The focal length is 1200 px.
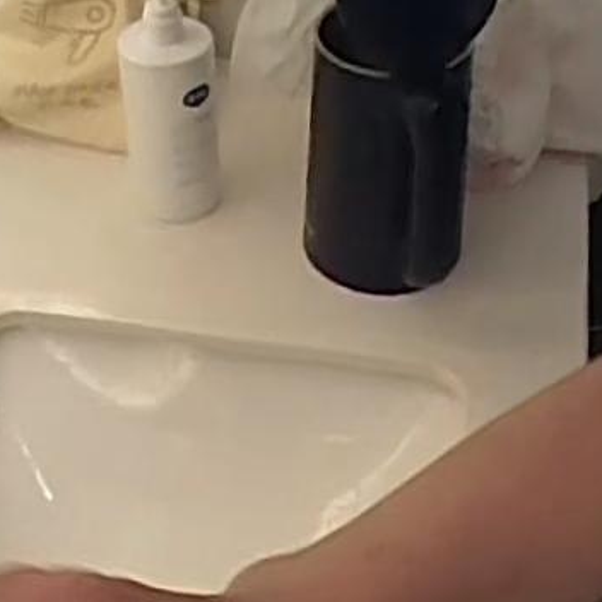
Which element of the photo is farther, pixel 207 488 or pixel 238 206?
pixel 238 206

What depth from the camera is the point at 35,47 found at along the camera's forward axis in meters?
0.959

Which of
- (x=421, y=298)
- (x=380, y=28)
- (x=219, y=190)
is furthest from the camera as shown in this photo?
(x=219, y=190)

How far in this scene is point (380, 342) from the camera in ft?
2.707

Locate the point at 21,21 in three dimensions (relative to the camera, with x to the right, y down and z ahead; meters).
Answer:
(-0.223, -0.223, 0.962)

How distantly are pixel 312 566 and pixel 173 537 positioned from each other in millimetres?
443

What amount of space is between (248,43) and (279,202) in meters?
0.174

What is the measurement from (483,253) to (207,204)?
8.98 inches

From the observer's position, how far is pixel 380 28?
759 mm

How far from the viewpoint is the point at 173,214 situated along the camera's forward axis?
947 mm

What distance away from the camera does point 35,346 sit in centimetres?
82.8

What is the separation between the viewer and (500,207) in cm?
89.4

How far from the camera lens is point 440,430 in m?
0.801

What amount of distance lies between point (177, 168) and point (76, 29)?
0.165 m

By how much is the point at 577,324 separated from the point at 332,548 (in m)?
0.527

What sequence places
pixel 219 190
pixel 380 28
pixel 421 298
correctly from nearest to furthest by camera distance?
1. pixel 380 28
2. pixel 421 298
3. pixel 219 190

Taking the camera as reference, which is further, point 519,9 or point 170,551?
point 519,9

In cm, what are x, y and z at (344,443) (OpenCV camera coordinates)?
(2.9, 9.4, 79.3)

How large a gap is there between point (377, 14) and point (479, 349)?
241 mm

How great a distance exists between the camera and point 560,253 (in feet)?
2.795

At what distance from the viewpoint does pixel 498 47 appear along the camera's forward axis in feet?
2.816

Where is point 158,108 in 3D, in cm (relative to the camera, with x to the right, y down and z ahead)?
(-10.3, -13.9, 86.7)

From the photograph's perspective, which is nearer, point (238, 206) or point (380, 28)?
point (380, 28)
